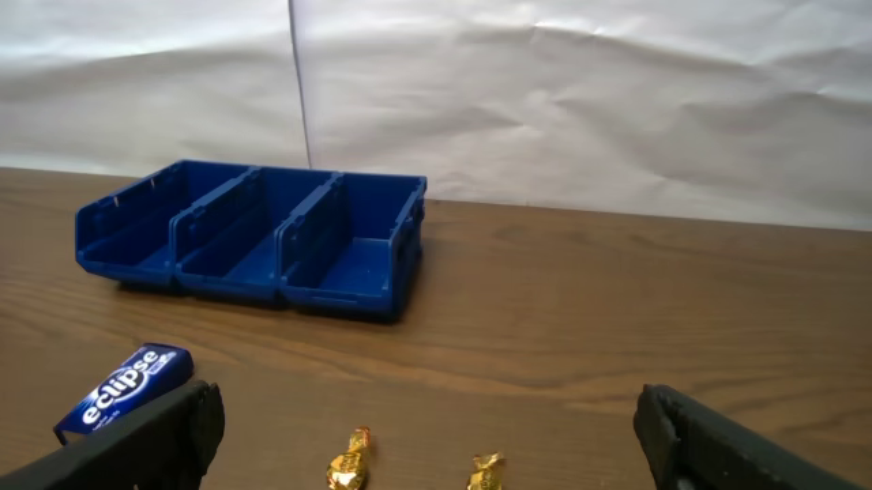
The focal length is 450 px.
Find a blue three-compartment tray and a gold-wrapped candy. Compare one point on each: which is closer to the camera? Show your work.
Blue three-compartment tray: pixel (237, 232), depth ≈ 45.6 cm
Gold-wrapped candy: pixel (346, 470), depth ≈ 26.1 cm
Comparison: 26.1 < 45.6
Answer: gold-wrapped candy
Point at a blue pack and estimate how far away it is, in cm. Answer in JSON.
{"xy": [153, 373], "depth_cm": 29.7}
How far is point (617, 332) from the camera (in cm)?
38.1
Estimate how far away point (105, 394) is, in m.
0.280
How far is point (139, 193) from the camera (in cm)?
44.0
